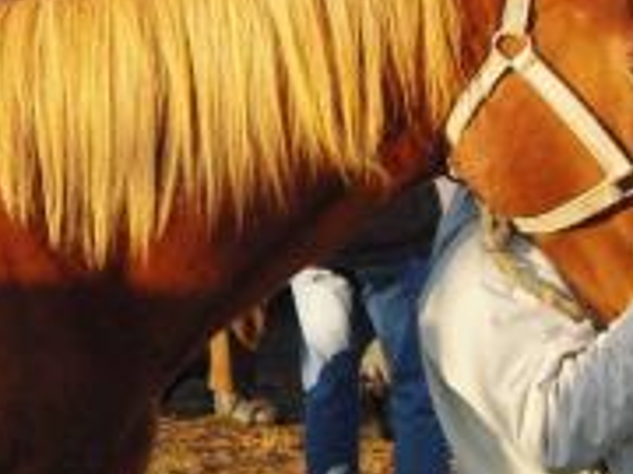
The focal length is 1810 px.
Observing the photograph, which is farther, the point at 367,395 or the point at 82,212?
the point at 367,395

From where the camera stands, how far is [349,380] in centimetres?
551

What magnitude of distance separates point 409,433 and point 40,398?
8.88ft

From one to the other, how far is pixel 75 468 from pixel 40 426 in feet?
0.34

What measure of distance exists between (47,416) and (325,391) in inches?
111

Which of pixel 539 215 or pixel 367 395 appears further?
pixel 367 395

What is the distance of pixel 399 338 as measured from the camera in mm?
5294

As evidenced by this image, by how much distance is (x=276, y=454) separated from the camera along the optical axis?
279 inches

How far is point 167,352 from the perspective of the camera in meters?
2.83

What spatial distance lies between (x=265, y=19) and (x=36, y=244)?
1.56 ft

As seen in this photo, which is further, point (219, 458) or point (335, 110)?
point (219, 458)

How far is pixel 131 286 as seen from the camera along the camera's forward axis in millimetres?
2737

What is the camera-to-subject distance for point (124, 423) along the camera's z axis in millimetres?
2809

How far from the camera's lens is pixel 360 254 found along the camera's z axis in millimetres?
5051

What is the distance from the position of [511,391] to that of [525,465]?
0.16 metres

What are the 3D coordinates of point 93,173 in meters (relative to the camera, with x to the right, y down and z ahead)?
(-0.33, -0.09, 2.66)

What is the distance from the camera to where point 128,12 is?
276 centimetres

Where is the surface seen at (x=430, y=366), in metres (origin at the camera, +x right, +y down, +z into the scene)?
(0.18, 0.20, 2.90)

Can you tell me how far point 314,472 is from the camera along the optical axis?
5494 millimetres

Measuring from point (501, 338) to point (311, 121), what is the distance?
42 centimetres

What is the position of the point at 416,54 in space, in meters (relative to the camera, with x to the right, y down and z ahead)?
(0.14, -0.26, 2.68)
